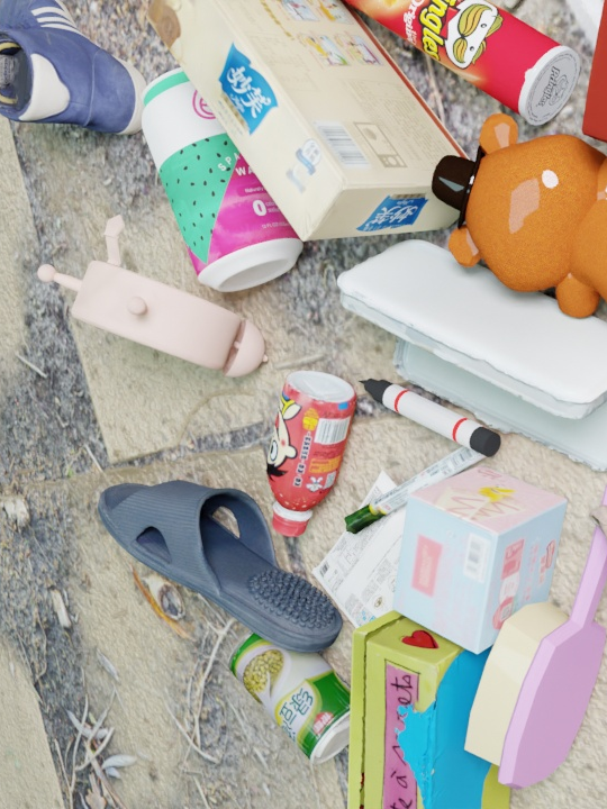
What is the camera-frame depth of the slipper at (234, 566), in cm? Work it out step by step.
Edges: (106, 487), (340, 631)
Actual span across the view ≈ 24.2 cm
Span in the image = √((340 - 106)² + (631 - 487)²) = 275 px
Focal length ≈ 1030 px
Distance from the camera = focal length · actual span / span in the image = 1030 · 24.2 / 275 = 90.6 cm
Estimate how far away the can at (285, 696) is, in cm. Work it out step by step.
Edges: (249, 635), (348, 744)
Actual span across the view ≈ 12.9 cm
Span in the image = √((348 - 249)² + (744 - 635)²) = 147 px
Distance from the camera = focal length · actual span / span in the image = 1030 · 12.9 / 147 = 90.4 cm
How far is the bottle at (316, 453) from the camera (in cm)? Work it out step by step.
Edges: (324, 372), (285, 536)
Actual span across the view ≈ 13.9 cm
Span in the image = √((324 - 285)² + (536 - 372)²) = 169 px
Distance from the camera = focal length · actual span / span in the image = 1030 · 13.9 / 169 = 84.7 cm
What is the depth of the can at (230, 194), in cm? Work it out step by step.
Edges: (146, 88), (277, 277)
Actual span across the view ≈ 18.5 cm
Span in the image = √((277 - 146)² + (277 - 88)²) = 230 px
Distance from the camera = focal length · actual span / span in the image = 1030 · 18.5 / 230 = 82.8 cm
